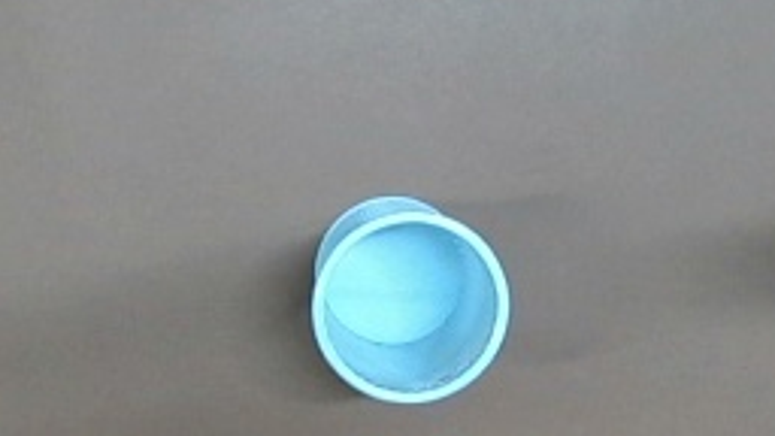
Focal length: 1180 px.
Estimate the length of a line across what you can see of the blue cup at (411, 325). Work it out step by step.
Physical size ≈ 9.5 cm
Edges: (411, 198), (411, 401)
Size in the image = 401 − 198 = 203 px
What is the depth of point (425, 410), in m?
0.65
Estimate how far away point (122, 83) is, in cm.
61.6
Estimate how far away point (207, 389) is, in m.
0.64
